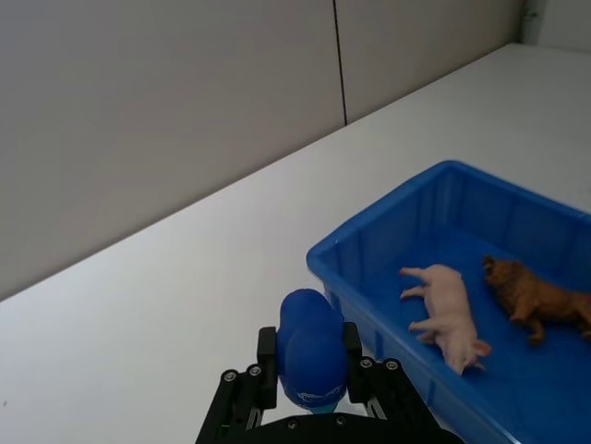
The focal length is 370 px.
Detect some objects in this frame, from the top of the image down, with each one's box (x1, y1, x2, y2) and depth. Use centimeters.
- brown toy lion: [484, 256, 591, 345], 26.3 cm
- pink toy pig: [400, 265, 491, 375], 26.1 cm

